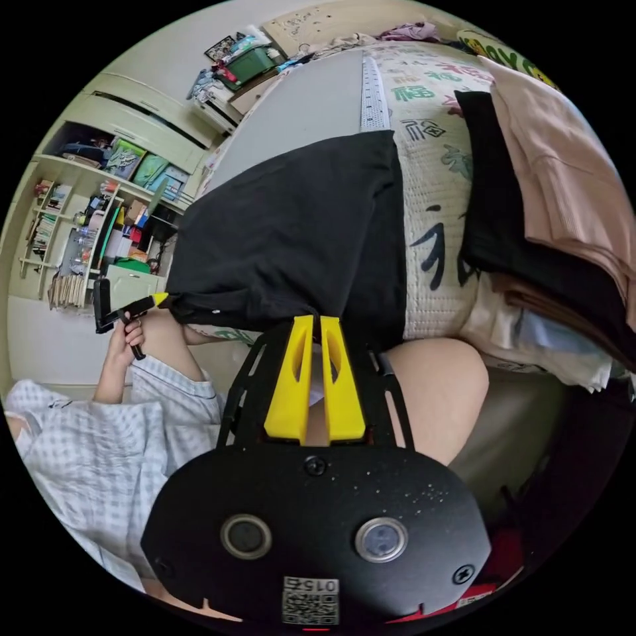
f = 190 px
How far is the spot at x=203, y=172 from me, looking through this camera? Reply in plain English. The camera is 155.9 cm from the spot at x=203, y=172.
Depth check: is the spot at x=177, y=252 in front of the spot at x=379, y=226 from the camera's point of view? Nope.
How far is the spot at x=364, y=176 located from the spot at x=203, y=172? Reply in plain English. Around 254.2 cm.
